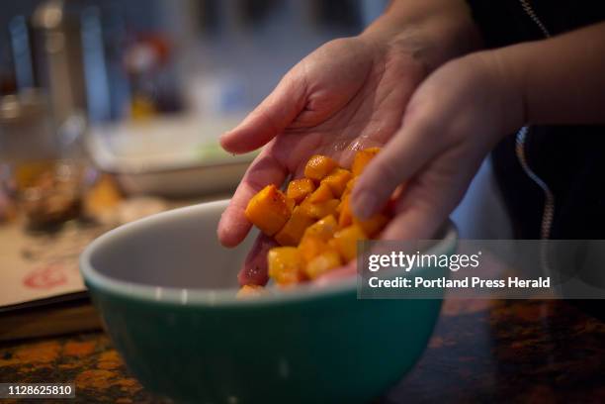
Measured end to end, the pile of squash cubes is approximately 132 millimeters.
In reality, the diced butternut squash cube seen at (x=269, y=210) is 30 millimeters wide.
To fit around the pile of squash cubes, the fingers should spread 75 millimeters.
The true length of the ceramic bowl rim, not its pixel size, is 200 millimeters.
